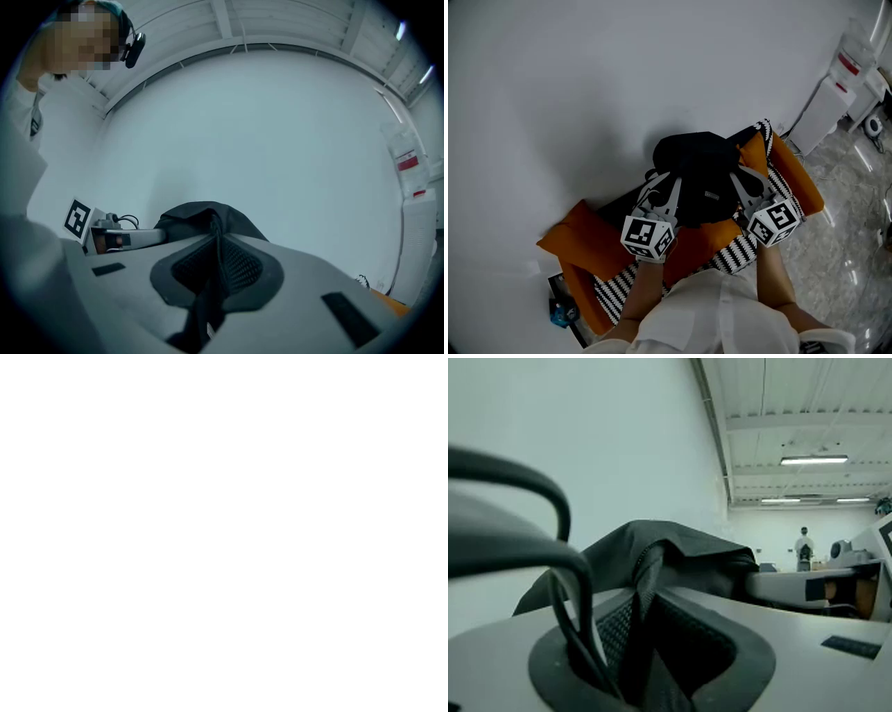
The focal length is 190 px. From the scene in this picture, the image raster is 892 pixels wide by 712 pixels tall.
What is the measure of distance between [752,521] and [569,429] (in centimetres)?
586.3

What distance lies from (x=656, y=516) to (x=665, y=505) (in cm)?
10.3

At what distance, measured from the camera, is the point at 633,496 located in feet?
1.747

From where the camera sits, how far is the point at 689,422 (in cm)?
115.2

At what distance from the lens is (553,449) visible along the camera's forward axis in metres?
0.256

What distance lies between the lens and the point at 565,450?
11.12 inches

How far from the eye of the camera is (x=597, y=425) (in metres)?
0.350

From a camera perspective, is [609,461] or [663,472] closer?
[609,461]

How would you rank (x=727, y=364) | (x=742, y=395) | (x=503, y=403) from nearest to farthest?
(x=503, y=403)
(x=727, y=364)
(x=742, y=395)

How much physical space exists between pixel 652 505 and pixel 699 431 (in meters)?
1.185

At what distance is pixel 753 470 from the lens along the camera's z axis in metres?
3.674

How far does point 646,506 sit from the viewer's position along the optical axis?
0.613 meters

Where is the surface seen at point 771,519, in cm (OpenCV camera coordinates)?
(293.6, -37.8, 537.6)

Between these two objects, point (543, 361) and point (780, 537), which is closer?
point (543, 361)

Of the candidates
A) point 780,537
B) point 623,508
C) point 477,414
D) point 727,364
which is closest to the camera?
point 477,414

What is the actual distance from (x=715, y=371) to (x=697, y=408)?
0.362 metres

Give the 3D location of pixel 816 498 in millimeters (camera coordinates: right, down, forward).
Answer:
(4014, -815, 4678)

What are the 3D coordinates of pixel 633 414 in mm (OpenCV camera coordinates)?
(-101, -355, 488)

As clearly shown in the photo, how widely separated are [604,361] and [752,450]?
10.697ft

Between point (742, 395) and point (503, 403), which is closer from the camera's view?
point (503, 403)

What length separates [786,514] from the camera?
524.7cm

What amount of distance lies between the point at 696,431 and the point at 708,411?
3.085 feet

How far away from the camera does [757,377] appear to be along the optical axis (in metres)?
1.476
